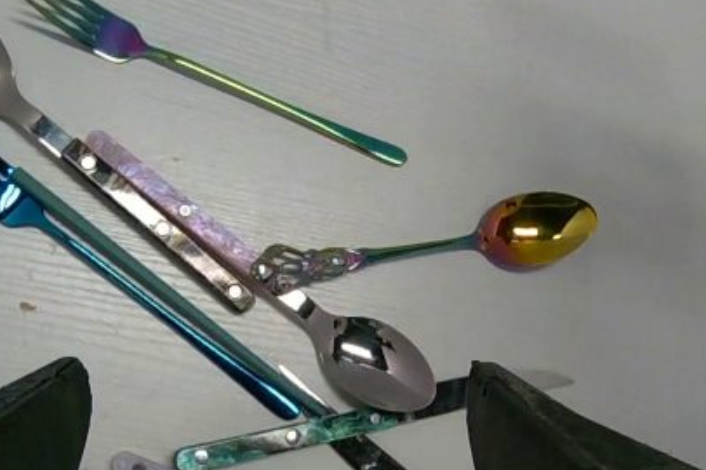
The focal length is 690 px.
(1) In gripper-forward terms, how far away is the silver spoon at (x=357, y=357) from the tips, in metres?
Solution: 0.108 metres.
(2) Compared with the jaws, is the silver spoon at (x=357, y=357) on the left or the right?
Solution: Right.
